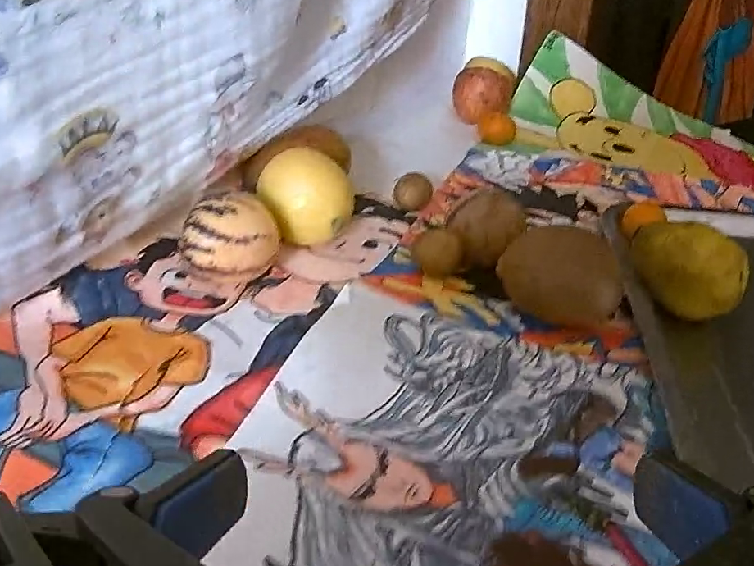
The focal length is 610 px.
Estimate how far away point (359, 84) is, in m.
0.503
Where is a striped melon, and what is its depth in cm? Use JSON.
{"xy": [231, 235], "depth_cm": 28.6}
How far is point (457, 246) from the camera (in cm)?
33.7
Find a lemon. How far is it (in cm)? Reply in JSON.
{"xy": [305, 194], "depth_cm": 33.1}
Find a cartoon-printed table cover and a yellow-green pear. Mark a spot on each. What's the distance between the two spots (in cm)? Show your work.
Cartoon-printed table cover: at (124, 362), depth: about 24.7 cm
Yellow-green pear: at (690, 272), depth: about 31.1 cm
Difference in the image plane: about 28.1 cm
Depth difference = 31.1 - 24.7 = 6.4 cm
Total distance = sqrt(difference in the image plane^2 + depth difference^2) = sqrt(28.1^2 + 6.4^2) = 28.8 cm
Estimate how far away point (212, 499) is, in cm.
11.3
